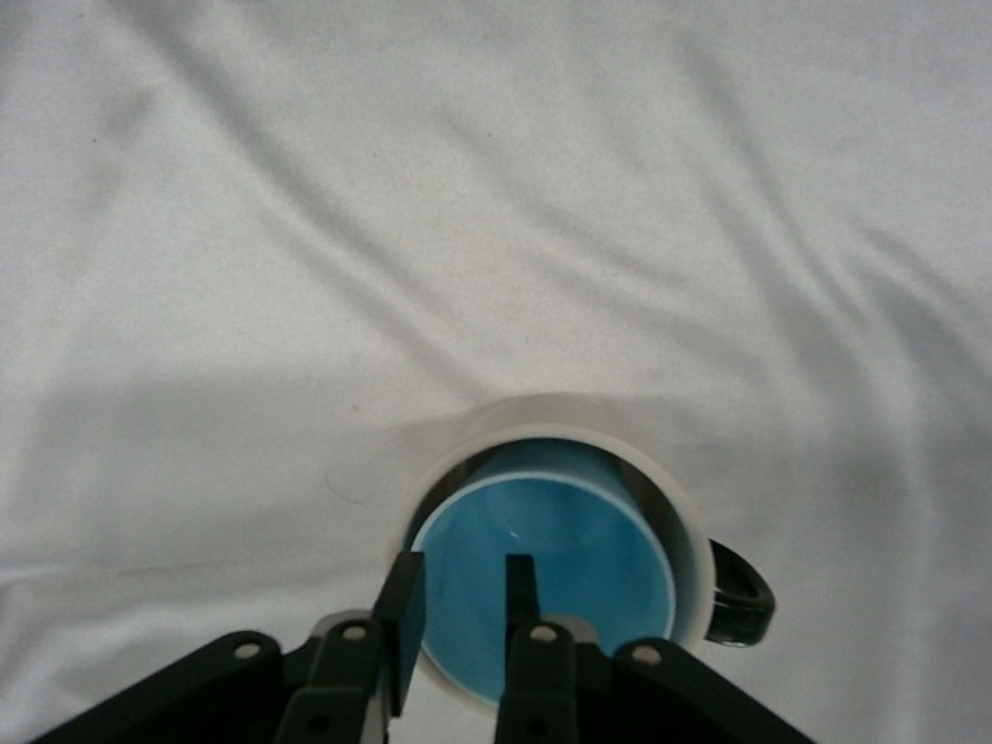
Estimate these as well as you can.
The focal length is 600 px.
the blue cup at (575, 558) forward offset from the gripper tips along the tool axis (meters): 0.071
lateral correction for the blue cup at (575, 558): right
